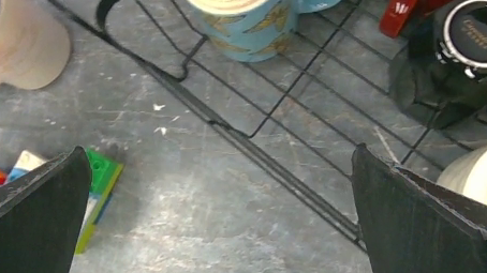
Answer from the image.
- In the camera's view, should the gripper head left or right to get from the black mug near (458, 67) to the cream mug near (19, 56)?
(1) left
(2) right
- 1
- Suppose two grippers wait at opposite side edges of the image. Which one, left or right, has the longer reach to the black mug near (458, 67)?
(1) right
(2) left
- 2
